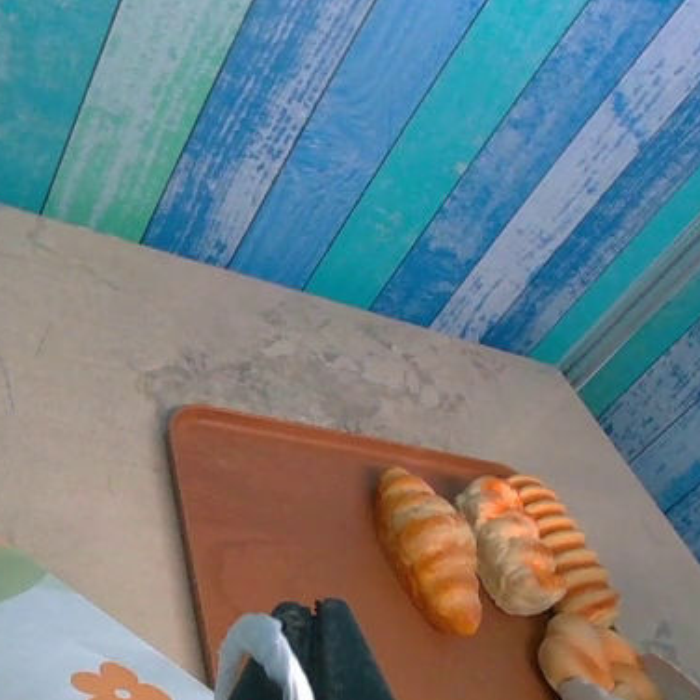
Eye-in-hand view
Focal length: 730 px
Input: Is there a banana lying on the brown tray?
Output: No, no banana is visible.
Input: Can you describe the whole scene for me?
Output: A reddish-brown tray sits on a beige surface, with several bread-like pieces grouped toward its right side. Behind it is a wall of blue, teal and pale planks. Dark gripper parts and a white item with an orange flower show along the bottom edge.
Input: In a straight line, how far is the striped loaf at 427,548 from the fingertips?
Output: Distance is 42.6 cm.
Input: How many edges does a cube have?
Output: Twelve edges
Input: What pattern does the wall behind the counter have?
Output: It has a pattern of weathered-looking planks in blue, teal, green and whitish tones.
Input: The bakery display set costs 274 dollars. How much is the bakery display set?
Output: The bakery display set costs 274 dollars.
